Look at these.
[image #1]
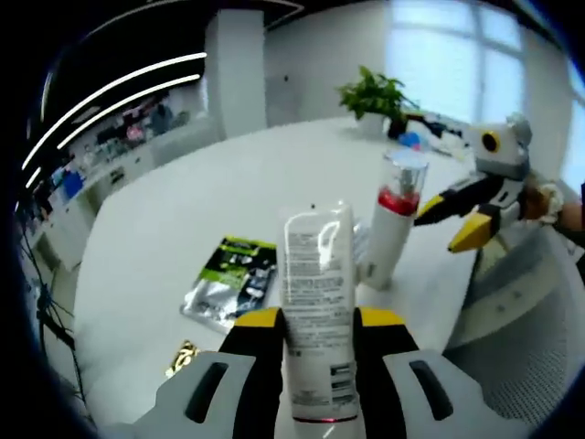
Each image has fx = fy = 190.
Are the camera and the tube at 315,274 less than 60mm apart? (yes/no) No
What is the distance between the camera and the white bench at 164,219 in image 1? Around 367mm
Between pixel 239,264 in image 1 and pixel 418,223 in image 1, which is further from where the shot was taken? Pixel 239,264 in image 1
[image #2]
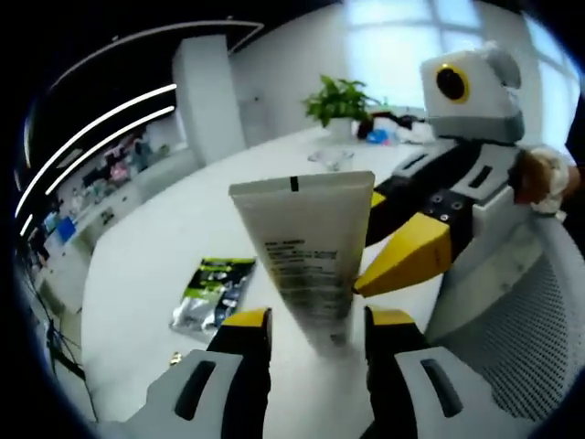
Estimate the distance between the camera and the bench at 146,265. Around 328mm
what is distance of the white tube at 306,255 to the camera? Around 82mm
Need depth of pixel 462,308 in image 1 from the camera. Around 194mm
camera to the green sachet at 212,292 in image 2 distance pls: Around 255mm
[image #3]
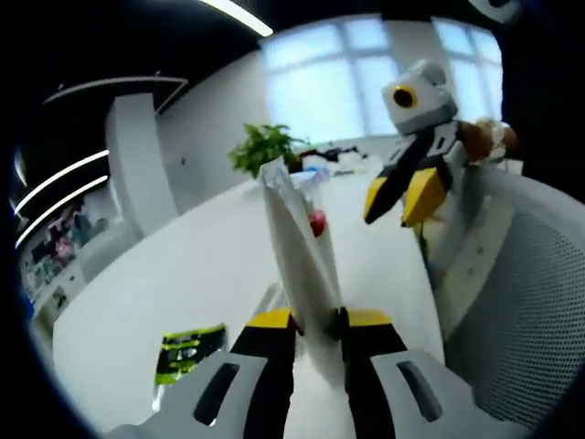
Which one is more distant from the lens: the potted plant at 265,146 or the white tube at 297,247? The potted plant
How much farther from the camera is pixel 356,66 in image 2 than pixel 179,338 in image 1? 1449mm
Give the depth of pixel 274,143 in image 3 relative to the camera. Around 910mm
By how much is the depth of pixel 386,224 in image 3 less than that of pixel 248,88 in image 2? 2106mm
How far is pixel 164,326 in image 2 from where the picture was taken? Around 204mm
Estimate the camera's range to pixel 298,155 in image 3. Around 1008mm
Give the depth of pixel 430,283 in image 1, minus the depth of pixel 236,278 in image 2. -44mm
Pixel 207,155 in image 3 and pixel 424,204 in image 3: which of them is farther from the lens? Pixel 207,155 in image 3
